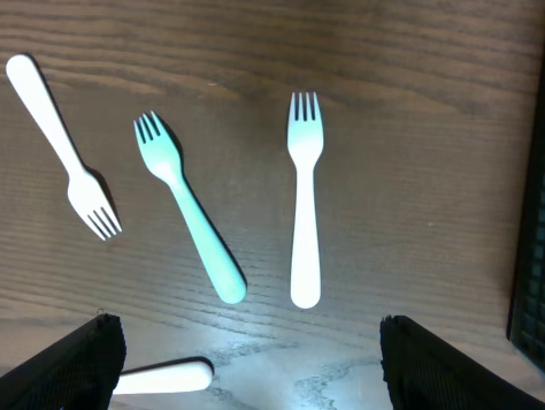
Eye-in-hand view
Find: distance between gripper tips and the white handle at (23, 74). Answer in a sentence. The distance from the fingertips to the white handle at (23, 74) is 29.4 centimeters.
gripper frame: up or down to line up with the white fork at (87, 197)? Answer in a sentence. In the tool frame, the vertical direction toward the white fork at (87, 197) is down.
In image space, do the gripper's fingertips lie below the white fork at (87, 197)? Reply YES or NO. YES.
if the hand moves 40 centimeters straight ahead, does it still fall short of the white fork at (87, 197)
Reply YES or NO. NO
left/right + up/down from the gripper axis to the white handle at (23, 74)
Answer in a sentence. To center the white handle at (23, 74) on the tool axis, the gripper moves 17.6 centimeters to the left and 3.5 centimeters up.
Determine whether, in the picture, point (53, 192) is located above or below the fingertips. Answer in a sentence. Point (53, 192) appears above the fingertips in the picture.
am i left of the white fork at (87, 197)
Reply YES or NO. NO
